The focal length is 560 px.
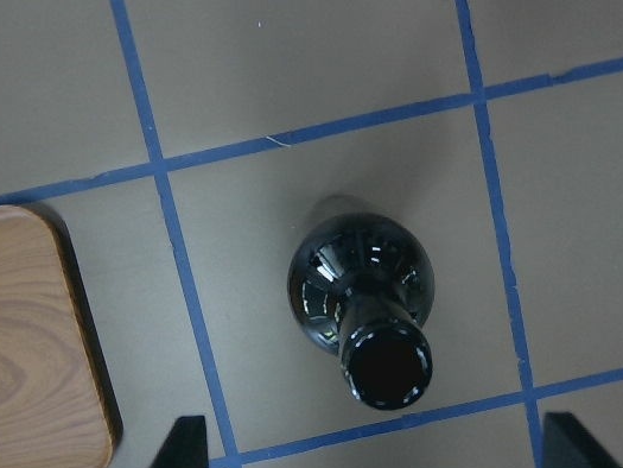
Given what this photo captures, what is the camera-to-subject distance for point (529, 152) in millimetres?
408

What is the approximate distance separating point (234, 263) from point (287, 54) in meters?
0.159

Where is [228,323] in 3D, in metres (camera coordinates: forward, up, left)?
(0.430, -0.069, 0.064)

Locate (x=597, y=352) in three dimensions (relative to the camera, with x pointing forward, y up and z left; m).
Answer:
(0.431, -0.094, -0.226)

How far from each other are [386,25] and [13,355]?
37.2 cm

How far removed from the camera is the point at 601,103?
40.2cm

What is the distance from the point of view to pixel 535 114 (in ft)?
1.324

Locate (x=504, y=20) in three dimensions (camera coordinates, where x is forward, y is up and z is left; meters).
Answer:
(0.393, 0.154, -0.140)

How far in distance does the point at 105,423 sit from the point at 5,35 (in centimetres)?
29.3

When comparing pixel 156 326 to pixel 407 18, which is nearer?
pixel 407 18

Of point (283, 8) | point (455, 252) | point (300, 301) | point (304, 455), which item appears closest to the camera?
point (300, 301)

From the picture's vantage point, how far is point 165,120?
0.407m

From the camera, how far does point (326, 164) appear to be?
0.411m

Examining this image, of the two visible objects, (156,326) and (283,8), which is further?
(156,326)

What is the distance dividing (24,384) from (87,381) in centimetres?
4.8

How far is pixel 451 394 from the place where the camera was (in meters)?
0.438

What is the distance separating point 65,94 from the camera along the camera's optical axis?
0.404 metres

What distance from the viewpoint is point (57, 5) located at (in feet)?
1.293

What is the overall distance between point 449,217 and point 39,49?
320 mm

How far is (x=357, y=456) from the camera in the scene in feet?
1.466

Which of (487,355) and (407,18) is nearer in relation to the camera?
(407,18)

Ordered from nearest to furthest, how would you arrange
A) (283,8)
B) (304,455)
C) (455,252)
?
1. (283,8)
2. (455,252)
3. (304,455)

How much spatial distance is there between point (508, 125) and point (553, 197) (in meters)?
0.065
